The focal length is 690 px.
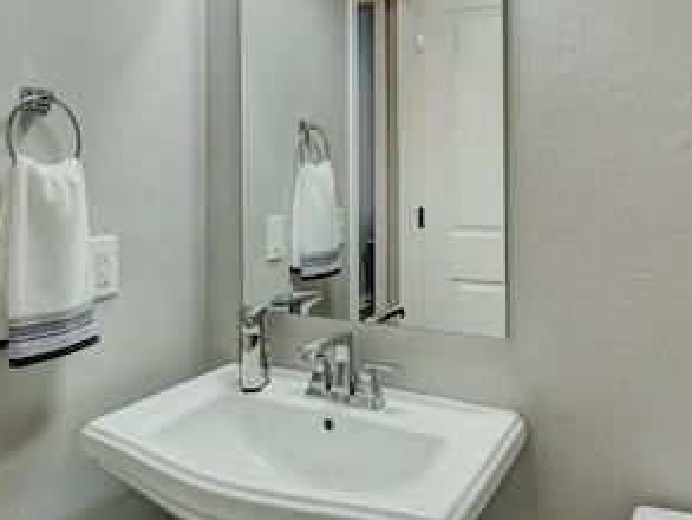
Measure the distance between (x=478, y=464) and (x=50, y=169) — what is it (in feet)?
2.73

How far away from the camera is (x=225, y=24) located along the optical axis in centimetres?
151

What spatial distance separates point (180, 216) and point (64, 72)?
41 centimetres

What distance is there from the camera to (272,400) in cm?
137

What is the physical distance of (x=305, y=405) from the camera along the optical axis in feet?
4.42

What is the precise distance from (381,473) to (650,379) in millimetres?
485

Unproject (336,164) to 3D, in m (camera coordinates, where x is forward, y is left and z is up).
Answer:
(1.46, 0.02, 0.21)

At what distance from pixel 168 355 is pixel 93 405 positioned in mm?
207

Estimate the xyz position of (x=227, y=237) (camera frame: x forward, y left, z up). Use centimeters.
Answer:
(157, 27, 6)

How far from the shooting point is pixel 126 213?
4.52 feet

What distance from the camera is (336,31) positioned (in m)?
1.42

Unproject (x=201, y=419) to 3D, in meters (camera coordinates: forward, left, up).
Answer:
(1.35, 0.28, -0.30)

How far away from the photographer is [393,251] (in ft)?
4.61

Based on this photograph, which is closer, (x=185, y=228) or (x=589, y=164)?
(x=589, y=164)

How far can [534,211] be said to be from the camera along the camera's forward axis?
1.23m

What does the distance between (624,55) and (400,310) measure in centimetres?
63

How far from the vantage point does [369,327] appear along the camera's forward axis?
1438 mm

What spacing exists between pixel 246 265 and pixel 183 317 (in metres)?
0.18

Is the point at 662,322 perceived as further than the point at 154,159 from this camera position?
No

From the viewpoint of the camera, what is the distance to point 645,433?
1189mm

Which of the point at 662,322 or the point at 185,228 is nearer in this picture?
the point at 662,322
